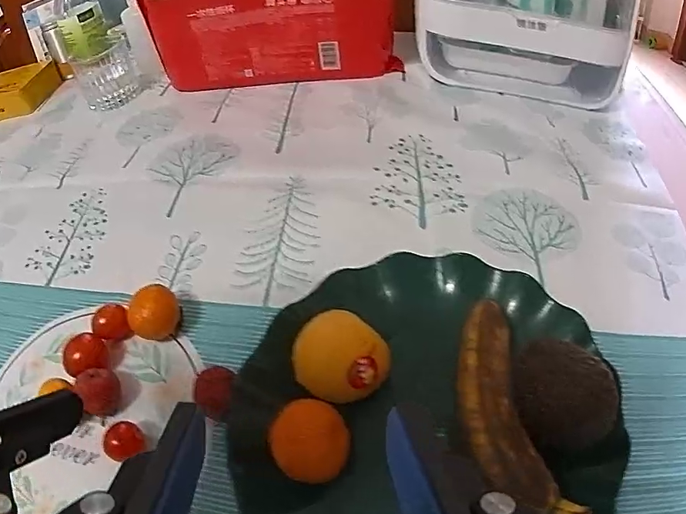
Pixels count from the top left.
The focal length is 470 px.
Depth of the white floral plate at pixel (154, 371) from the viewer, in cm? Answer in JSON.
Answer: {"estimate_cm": 32.5}
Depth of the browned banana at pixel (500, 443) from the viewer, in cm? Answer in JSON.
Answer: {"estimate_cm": 22.2}
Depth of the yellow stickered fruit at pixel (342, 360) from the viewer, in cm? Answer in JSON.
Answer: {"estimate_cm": 25.6}
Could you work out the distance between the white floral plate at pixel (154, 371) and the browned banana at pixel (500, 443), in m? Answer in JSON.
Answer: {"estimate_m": 0.235}
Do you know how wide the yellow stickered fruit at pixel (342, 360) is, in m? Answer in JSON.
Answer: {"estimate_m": 0.056}
